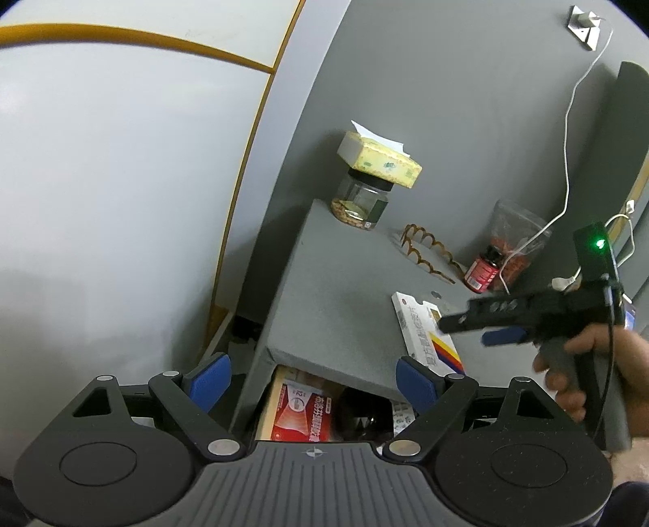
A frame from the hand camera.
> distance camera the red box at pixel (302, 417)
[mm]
Roughly 339 mm from the viewpoint.
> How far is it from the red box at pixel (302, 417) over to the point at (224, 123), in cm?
I'd say 34.6 cm.
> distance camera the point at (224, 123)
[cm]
Its depth is about 28.7 cm.
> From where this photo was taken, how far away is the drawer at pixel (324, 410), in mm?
Roughly 359 mm from the viewpoint.
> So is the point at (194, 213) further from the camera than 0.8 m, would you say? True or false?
False
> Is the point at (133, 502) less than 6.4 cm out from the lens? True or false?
True
